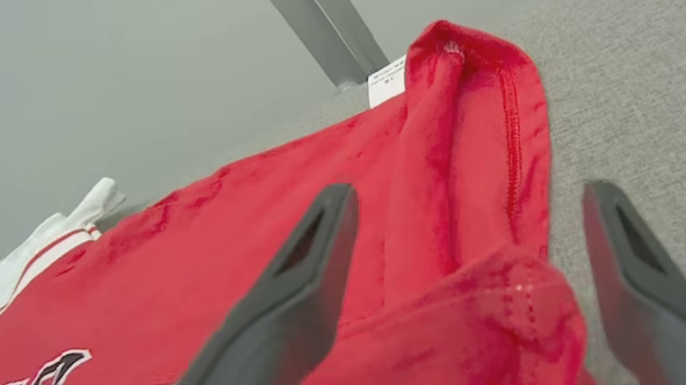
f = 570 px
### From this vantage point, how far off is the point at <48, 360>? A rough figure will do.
Approximately 30cm.

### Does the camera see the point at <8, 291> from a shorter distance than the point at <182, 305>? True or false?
False.

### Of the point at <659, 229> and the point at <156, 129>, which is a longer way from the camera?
The point at <156, 129>.

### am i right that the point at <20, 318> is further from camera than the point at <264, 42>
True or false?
False.

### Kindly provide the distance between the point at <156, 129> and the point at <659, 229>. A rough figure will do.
Approximately 69cm.

